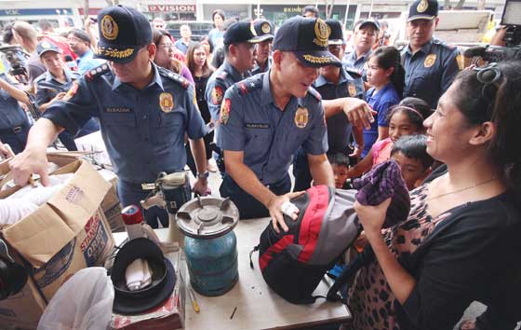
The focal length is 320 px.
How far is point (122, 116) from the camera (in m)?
1.478
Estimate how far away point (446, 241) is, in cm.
82.9
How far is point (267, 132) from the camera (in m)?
1.488
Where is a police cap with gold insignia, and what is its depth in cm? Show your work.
Position in the image: (306, 41)
Edge pixels: (280, 26), (340, 62)
Apparent span = sqrt((340 - 280)**2 + (62 - 26)**2) = 70 px
Real span ~ 27.4 cm
Depth = focal length * real span / apparent span = 320 * 27.4 / 70 = 125.3 cm
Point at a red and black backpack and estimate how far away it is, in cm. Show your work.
Position in the image: (308, 242)
Edge pixels: (274, 291), (346, 190)
Apparent span = sqrt((346 - 274)**2 + (291 - 190)**2) = 124 px
Real span ~ 38.3 cm
Depth = focal length * real span / apparent span = 320 * 38.3 / 124 = 98.8 cm
